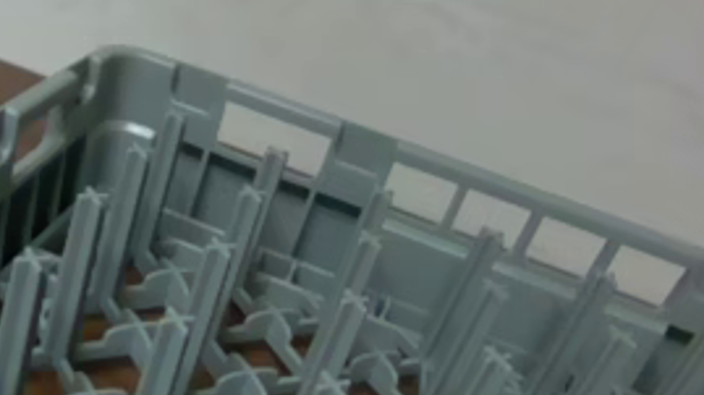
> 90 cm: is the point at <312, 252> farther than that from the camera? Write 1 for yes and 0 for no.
0
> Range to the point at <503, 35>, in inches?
23.3 in from the camera.
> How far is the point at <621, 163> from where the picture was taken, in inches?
24.2 in.
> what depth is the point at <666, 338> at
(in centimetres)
Somewhere near 47.6 cm.
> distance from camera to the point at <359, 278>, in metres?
Estimated at 0.434 m.
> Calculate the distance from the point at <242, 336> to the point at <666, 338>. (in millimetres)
roughly 219 mm
